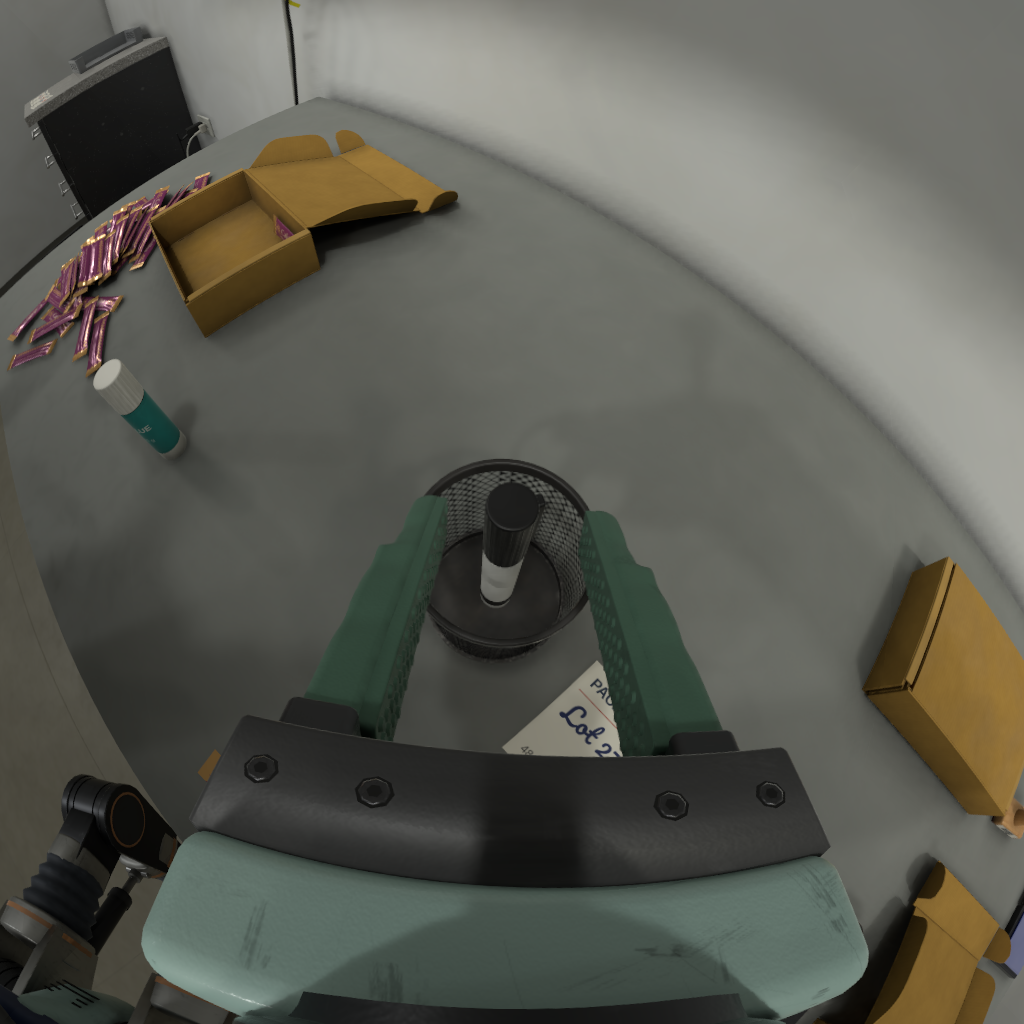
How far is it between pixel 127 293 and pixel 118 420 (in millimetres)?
186

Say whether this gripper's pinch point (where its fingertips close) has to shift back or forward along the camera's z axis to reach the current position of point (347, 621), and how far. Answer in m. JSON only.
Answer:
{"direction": "back", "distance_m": 0.071}

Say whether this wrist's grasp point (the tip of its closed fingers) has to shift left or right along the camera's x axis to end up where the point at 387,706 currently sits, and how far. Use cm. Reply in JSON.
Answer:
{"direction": "left", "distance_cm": 2.4}

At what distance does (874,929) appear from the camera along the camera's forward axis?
0.202 meters

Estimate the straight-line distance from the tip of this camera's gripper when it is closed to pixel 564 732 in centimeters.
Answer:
15.7

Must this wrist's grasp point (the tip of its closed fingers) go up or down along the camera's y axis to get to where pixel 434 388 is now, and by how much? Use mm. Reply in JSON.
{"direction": "up", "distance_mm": 94}

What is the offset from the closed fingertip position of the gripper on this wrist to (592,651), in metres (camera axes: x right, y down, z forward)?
(0.047, 0.079, 0.113)

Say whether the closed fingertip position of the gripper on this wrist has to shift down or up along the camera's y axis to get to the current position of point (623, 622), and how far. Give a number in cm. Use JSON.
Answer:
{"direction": "down", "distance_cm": 2.0}

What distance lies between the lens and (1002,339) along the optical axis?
22.7 cm

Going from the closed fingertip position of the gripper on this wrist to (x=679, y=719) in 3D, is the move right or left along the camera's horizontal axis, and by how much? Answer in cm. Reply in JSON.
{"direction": "right", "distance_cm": 2.9}

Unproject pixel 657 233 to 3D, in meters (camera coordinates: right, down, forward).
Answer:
(0.151, -0.289, 0.434)

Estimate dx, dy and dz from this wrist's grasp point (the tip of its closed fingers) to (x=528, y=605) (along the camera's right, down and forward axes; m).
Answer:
(0.009, 0.051, 0.118)

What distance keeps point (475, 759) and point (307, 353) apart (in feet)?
1.205

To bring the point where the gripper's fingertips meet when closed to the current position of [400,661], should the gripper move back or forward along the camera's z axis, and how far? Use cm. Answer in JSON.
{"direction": "back", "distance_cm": 7.7}

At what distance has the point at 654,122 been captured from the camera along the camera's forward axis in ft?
1.098

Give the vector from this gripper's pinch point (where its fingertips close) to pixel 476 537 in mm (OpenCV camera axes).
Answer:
(-23, 11, 132)

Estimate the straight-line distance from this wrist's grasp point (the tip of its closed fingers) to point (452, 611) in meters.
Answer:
0.131

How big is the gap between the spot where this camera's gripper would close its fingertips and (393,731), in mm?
92

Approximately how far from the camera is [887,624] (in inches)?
11.77

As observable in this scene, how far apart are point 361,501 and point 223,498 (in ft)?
0.340
